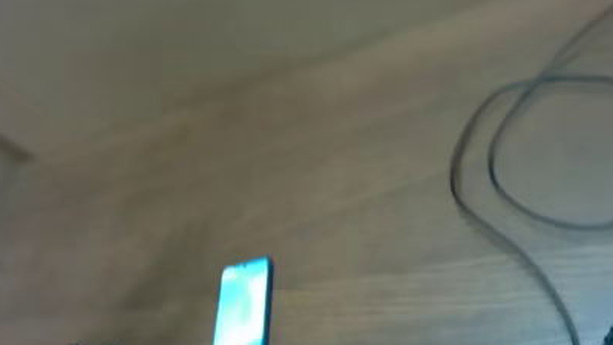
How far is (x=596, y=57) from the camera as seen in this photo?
20.85 inches

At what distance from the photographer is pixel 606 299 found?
1.318ft

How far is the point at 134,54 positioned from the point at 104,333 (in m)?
0.437

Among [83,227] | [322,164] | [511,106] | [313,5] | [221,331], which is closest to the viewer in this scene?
[511,106]

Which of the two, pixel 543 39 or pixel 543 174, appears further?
pixel 543 39

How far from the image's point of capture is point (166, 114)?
3.091ft

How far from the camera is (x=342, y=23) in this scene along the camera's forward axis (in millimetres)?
739

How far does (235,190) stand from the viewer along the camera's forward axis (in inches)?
28.80

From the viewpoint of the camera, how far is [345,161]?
2.122ft

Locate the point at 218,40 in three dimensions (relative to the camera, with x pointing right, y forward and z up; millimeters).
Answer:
(-134, 795, 203)

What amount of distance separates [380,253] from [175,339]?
29.4 cm

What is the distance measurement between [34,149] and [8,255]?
0.776 feet

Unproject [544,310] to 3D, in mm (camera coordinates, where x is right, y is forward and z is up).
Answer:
(215, 424, -124)

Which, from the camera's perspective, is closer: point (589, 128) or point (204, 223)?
point (589, 128)

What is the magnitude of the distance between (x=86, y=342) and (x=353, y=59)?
22.27 inches

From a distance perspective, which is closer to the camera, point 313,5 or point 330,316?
point 330,316

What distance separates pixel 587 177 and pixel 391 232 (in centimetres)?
21.1

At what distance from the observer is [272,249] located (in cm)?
63.6

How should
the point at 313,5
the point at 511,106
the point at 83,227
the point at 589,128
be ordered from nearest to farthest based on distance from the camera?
1. the point at 589,128
2. the point at 511,106
3. the point at 313,5
4. the point at 83,227

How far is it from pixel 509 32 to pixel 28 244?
2.957 ft

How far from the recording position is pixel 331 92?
0.734 meters

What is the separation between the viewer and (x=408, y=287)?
0.508m

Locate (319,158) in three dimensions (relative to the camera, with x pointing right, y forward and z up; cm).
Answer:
(1.9, 67.6, 1.8)
